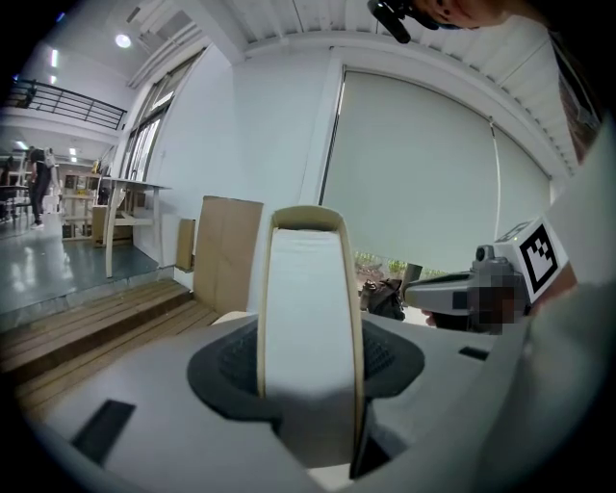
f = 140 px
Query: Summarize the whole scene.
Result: A wide-angle view shows a pale, boxy object held upright between dark gripper pieces in a white-walled indoor space. Brown cardboard leans against the wall near a wooden step, and a pale blind covers a large window. A person stands in the background on the left, and another gripper-like device with a black-and-white marker is on the right.
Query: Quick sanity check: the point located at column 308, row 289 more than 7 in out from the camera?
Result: no
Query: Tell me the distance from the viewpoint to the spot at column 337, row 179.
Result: 42.7 in
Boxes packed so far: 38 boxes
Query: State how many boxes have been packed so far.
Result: 38 boxes
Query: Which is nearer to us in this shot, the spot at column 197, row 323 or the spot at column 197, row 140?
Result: the spot at column 197, row 323
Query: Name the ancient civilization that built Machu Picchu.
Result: Machu Picchu was built by the Inca civilization.
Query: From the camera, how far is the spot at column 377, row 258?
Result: 50.9 in
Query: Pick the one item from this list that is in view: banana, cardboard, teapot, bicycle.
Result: Cardboard
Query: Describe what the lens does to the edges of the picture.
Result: Curved, with dark corners
